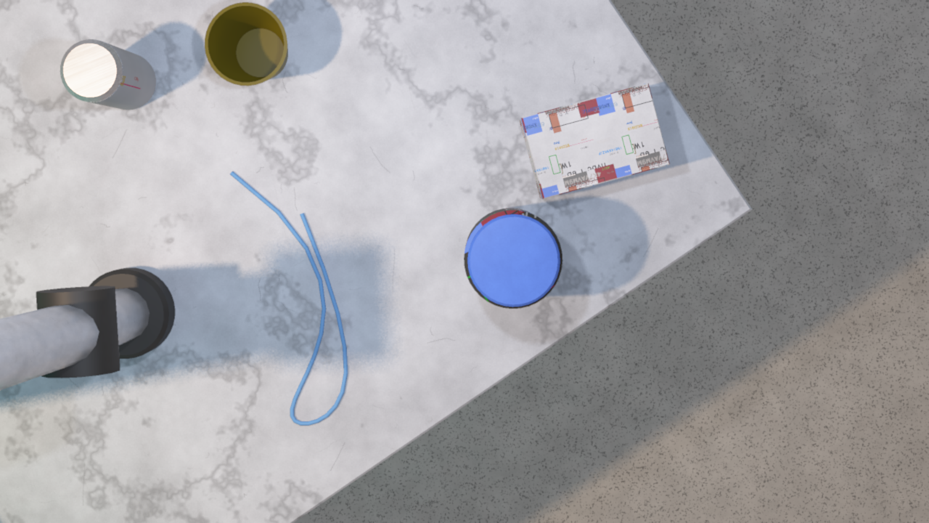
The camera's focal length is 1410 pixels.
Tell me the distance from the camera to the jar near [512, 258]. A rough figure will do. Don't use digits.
one hundred twenty centimetres
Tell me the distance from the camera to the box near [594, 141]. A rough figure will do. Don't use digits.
one hundred twenty-six centimetres
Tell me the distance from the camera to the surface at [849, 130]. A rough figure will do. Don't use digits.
two hundred twenty-three centimetres
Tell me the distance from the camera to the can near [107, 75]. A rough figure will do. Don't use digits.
one hundred nineteen centimetres
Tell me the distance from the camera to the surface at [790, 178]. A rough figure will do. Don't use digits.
two hundred twenty-three centimetres
